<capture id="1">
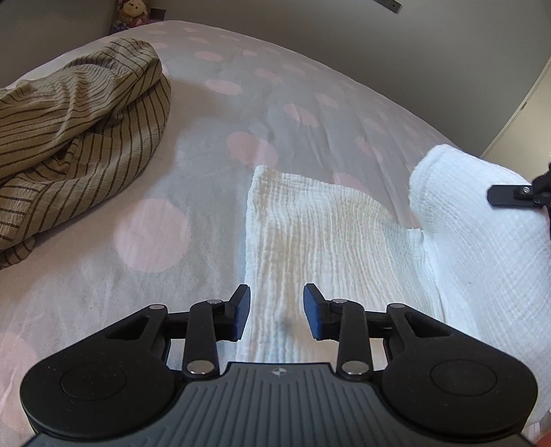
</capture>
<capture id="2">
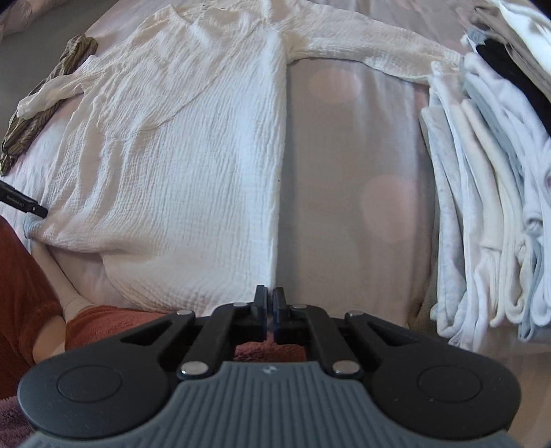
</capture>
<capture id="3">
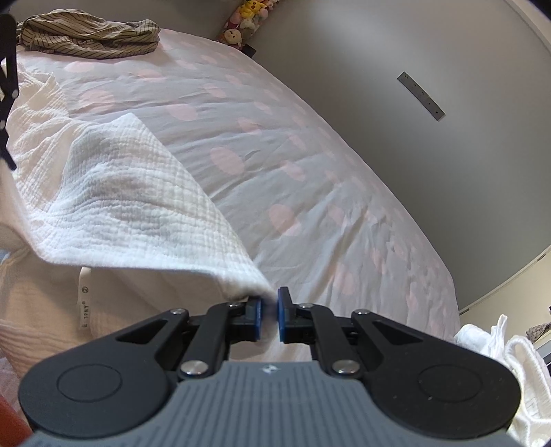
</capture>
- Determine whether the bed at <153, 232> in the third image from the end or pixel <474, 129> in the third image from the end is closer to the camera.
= bed at <153, 232> in the third image from the end
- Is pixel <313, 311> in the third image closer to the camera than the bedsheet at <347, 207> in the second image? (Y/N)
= Y
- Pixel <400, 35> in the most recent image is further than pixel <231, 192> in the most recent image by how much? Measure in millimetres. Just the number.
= 931
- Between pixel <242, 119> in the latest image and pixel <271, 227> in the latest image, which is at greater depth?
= pixel <242, 119> in the latest image
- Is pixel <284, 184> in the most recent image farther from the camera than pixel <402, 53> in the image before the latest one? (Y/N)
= Y
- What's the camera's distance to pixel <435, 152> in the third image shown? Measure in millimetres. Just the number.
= 1592
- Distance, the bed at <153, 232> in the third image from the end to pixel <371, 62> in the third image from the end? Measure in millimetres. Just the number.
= 2005
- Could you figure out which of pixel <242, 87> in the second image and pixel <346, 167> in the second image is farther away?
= pixel <242, 87> in the second image
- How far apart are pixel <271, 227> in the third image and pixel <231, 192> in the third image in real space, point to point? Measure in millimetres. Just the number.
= 87
